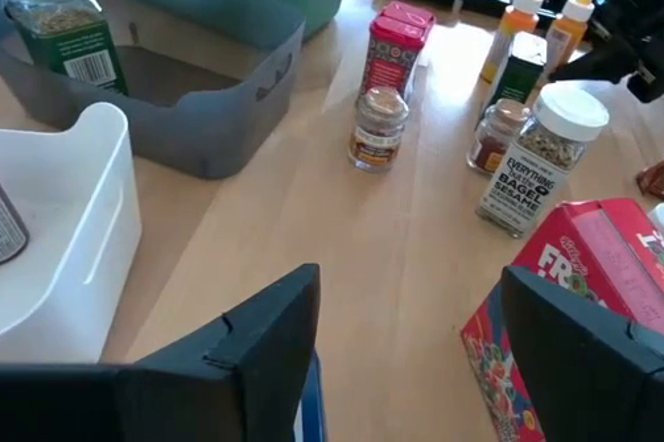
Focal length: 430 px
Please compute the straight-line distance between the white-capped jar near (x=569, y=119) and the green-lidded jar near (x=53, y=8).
32.1cm

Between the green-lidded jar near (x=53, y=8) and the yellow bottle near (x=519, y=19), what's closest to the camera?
The green-lidded jar

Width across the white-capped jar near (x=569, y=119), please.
4.1cm

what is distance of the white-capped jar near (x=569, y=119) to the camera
25.4cm

